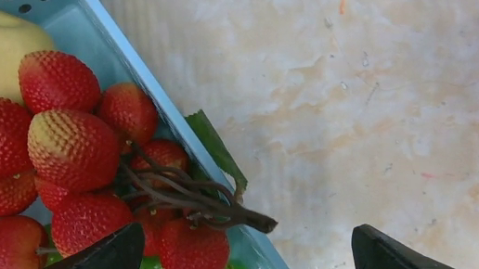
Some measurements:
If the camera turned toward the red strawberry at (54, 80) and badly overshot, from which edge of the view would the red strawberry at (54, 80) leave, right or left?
Right

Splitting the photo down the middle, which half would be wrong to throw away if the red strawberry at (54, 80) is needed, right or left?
Left

